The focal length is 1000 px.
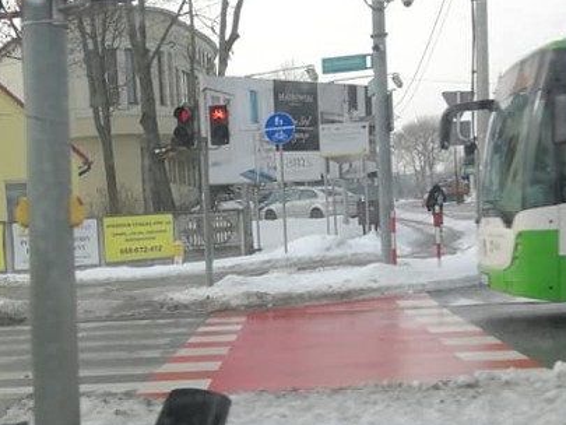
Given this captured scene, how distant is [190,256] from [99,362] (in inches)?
519

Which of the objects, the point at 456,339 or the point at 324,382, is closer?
the point at 324,382

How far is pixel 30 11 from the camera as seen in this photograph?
5.71 meters

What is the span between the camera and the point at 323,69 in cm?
1754

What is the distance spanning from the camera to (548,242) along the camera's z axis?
1112cm

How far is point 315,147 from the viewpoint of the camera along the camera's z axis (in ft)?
126

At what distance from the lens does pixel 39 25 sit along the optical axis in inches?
225

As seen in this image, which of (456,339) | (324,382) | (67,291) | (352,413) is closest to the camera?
(67,291)

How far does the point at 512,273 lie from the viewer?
38.1 feet

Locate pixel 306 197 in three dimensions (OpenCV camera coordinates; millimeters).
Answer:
(1056, -656, 45424)

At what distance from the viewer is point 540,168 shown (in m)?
11.3

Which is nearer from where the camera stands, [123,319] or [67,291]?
[67,291]

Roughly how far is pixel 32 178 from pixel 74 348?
1.03m

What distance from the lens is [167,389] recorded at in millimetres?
9010

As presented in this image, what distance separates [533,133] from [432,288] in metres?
5.89

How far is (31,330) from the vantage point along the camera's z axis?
5.74 m

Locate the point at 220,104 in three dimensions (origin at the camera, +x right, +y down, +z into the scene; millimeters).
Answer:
(-1051, -1797, 16611)

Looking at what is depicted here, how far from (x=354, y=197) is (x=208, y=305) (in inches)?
915

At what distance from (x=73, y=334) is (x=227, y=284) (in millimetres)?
11649

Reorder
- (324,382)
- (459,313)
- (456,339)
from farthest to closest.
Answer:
(459,313)
(456,339)
(324,382)

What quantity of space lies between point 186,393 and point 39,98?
1907mm

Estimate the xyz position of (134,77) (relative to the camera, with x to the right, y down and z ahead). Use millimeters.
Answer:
(-3516, -3195, 23581)
